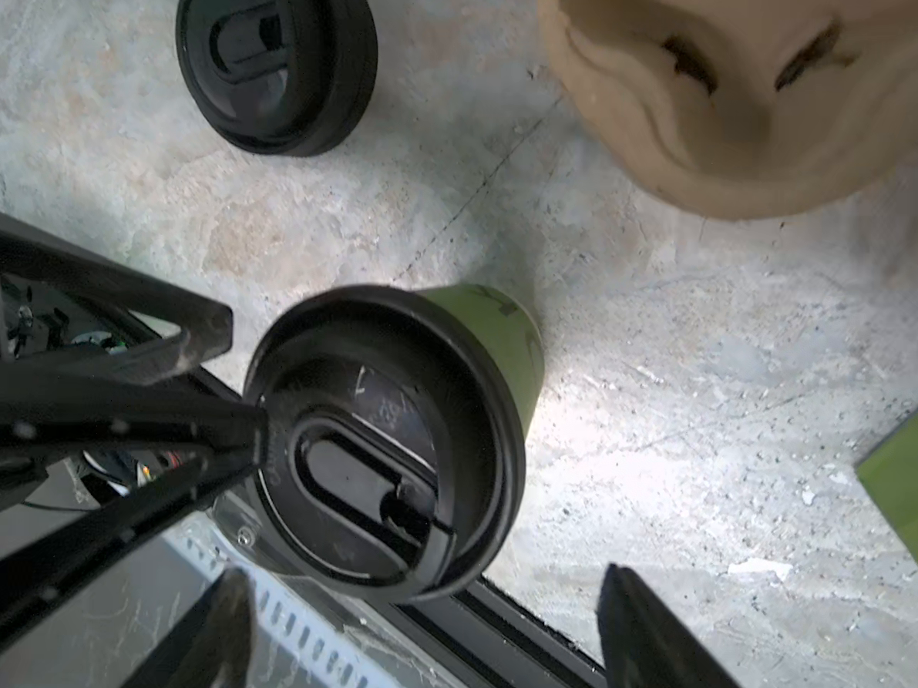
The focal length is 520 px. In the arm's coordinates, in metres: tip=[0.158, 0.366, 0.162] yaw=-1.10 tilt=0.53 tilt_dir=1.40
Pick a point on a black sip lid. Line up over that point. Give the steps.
Black sip lid: pixel (276, 33)
Spot straight below the gripper: (484, 494)
Gap right in the image ≈ -0.115 m
Gap up in the image ≈ 0.135 m
Image right, in the arm's axes = (cos(yaw), sin(yaw)) = (cos(-1.10), sin(-1.10)) = (0.454, -0.891)
Image up, in the arm's axes = (-sin(yaw), cos(yaw)) = (0.891, 0.454)
Move = gap right × image right + gap up × image up = -0.115 × (0.454, -0.891) + 0.135 × (0.891, 0.454) = (0.068, 0.164) m
New position = tip + move = (0.158, 0.366) + (0.068, 0.164) = (0.226, 0.530) m
Length of the move = √(0.068² + 0.164²) = 0.178 m
Lined up before the move (within 0.02 m)? 0.178 ≥ 0.02, so no
